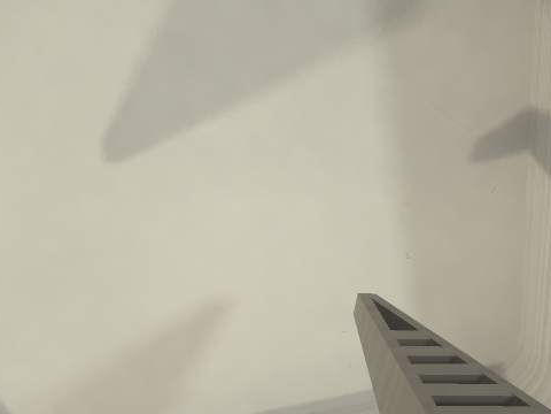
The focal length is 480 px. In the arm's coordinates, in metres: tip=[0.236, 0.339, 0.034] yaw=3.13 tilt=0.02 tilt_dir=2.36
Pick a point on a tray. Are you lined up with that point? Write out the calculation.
Tray: at (215, 194)
Going straight down, the gripper lands at: (170, 223)
Error right in the image ≈ 0.013 m
Error up in the image ≈ 0.009 m
Image right, in the arm's axes = (cos(yaw), sin(yaw)) = (cos(3.13), sin(3.13)) = (-1.000, 0.012)
Image up, in the arm's axes = (-sin(yaw), cos(yaw)) = (-0.012, -1.000)
Move = error right · image right + error up · image up = 0.013 · (-1.000, 0.012) + 0.009 · (-0.012, -1.000) = (-0.013, -0.009) m
Goal = tip + move = (0.236, 0.339) + (-0.013, -0.009) = (0.223, 0.330) m
Length of the move = √((-0.013)² + (-0.009)²) = 0.016 m
Lined up (within 0.02 m)? 0.016 < 0.02, so yes
